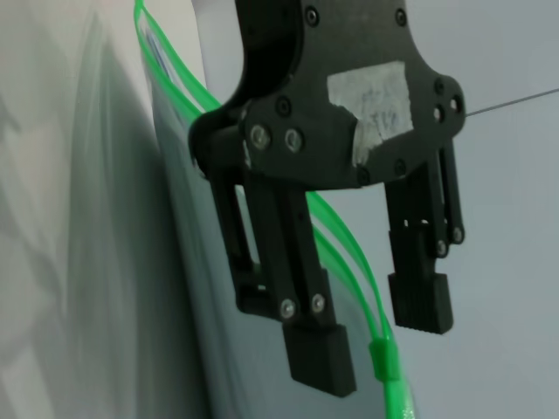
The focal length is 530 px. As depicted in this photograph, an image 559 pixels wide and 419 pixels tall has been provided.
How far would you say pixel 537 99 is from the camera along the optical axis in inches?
20.00

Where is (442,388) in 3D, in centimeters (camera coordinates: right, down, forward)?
(13.9, 15.7, 47.1)

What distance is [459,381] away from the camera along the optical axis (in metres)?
0.468

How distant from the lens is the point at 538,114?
504 mm

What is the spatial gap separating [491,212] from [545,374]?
0.146 m

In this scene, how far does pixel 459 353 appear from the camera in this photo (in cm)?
47.3

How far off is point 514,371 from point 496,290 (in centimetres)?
7.0

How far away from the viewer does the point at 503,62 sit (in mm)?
526

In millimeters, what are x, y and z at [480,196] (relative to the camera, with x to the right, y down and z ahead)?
(183, -13, 499)

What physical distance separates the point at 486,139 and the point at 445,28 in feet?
0.422

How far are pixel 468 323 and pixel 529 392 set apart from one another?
2.86 inches

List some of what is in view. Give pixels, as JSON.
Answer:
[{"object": "slider", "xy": [385, 358]}]

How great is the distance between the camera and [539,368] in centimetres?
45.6

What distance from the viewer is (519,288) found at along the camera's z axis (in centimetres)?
47.4

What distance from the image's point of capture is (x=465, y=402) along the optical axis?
0.463 metres
